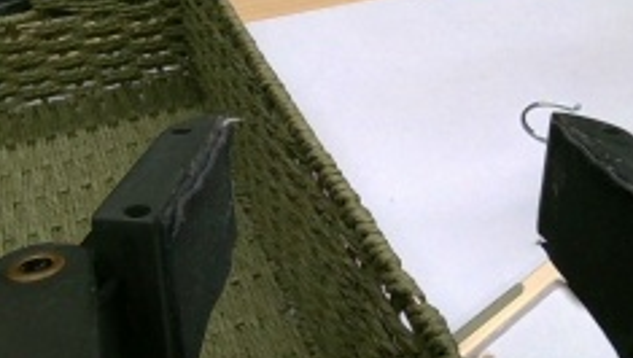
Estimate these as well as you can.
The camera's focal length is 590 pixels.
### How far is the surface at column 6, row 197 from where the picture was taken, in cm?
Somewhere near 34.3 cm.

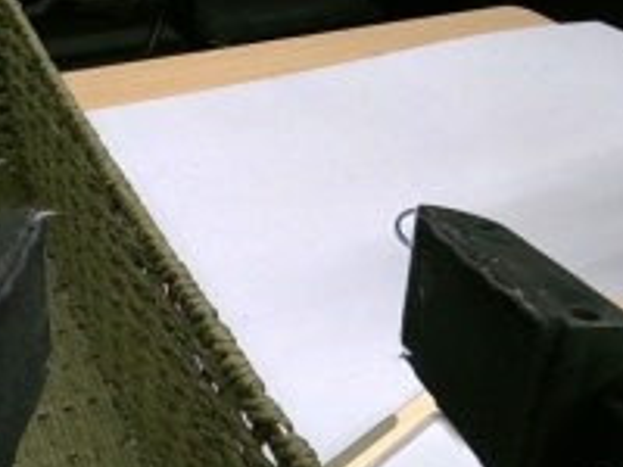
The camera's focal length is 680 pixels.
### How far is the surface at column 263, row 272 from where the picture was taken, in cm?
Somewhere near 38.6 cm.

